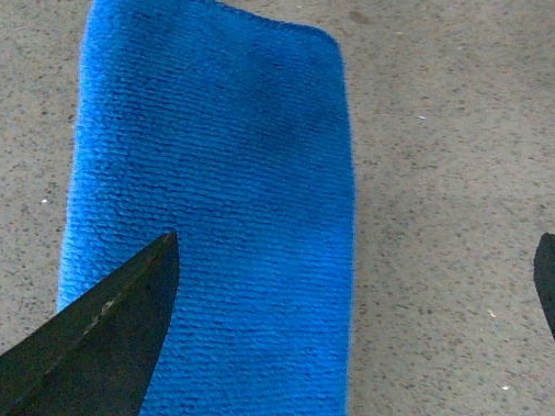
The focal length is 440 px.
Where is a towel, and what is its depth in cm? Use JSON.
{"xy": [214, 119], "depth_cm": 16.1}
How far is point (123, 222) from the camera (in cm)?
13.8
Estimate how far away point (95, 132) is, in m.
0.14
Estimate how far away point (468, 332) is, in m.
0.28
